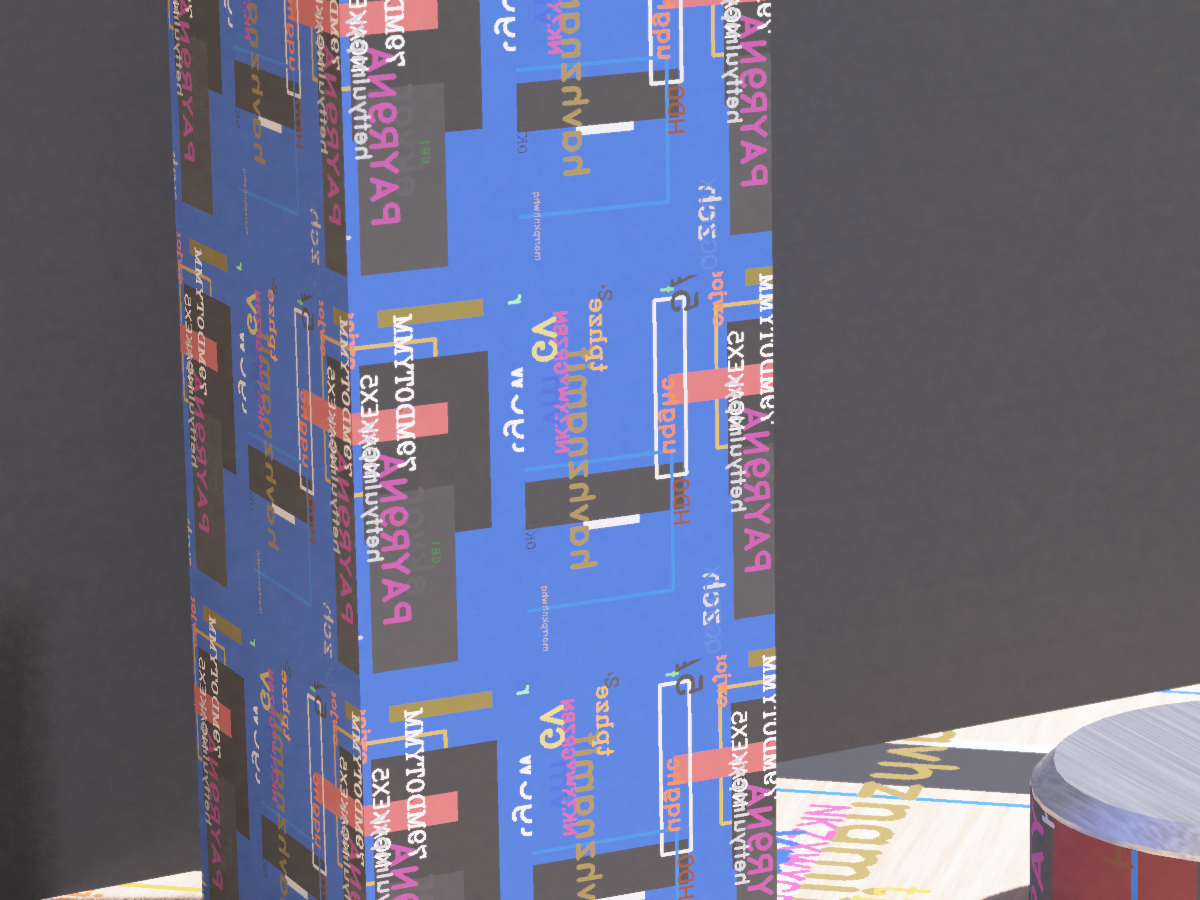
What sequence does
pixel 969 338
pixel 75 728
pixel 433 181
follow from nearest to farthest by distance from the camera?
pixel 433 181, pixel 75 728, pixel 969 338

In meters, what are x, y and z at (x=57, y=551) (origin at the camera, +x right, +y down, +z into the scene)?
(-0.100, 0.019, 0.831)

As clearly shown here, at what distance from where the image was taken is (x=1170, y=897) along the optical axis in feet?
2.52

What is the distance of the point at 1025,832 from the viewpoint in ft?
2.86

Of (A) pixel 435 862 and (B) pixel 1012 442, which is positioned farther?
(B) pixel 1012 442

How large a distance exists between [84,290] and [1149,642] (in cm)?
25.8

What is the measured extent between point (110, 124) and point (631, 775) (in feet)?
0.53

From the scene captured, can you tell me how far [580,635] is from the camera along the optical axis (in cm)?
74.1

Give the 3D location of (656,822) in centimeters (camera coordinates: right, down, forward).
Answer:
(0.9, 6.2, 75.5)

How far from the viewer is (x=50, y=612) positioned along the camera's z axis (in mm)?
833

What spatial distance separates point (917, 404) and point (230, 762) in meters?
0.19

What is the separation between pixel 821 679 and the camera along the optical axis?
3.014 feet

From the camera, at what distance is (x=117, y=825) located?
2.784 ft

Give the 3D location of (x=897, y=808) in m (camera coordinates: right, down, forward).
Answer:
(0.058, 0.070, 0.888)

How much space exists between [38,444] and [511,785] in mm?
134

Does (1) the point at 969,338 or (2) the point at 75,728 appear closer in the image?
(2) the point at 75,728

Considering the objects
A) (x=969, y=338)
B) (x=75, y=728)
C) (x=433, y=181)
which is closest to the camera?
(x=433, y=181)

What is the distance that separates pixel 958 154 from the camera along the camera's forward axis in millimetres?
909

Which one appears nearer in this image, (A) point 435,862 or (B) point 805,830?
(A) point 435,862

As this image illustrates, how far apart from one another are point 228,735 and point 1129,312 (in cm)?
24.3

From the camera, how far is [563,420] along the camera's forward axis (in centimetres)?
73.2

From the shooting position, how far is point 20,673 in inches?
32.78

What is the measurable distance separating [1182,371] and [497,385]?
0.857 feet
